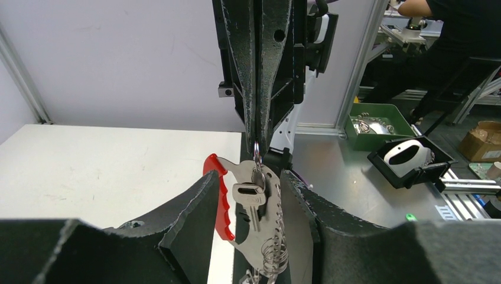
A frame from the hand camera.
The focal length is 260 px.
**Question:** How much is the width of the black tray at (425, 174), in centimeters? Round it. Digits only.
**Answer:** 15

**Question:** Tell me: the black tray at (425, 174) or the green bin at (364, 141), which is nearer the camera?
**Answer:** black tray

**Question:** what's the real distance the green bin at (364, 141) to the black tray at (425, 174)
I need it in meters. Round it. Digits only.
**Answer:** 0.18

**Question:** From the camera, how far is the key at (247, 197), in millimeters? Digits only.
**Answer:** 177

